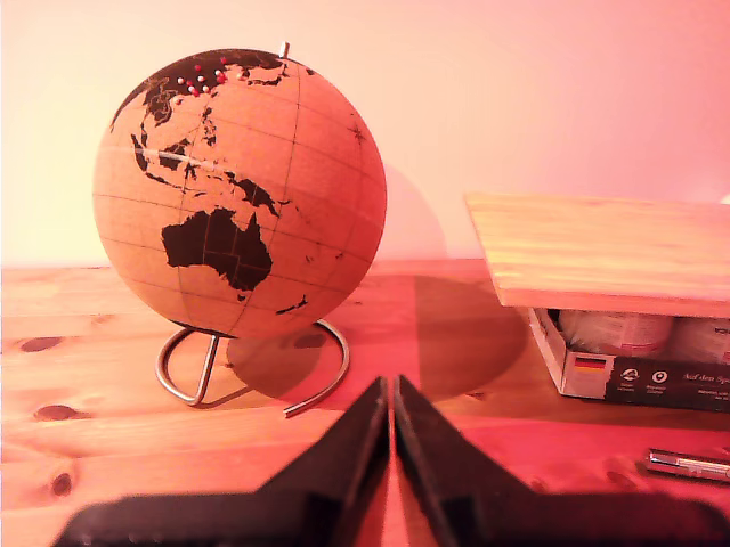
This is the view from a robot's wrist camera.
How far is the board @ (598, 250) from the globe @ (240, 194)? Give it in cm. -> 33.0 cm
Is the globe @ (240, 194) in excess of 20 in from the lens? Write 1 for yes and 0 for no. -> 0
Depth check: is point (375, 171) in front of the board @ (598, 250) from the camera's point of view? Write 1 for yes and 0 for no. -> 1
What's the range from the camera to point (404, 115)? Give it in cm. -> 68.8 cm
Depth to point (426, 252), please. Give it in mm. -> 785 mm
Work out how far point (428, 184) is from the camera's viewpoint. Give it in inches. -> 29.0 in
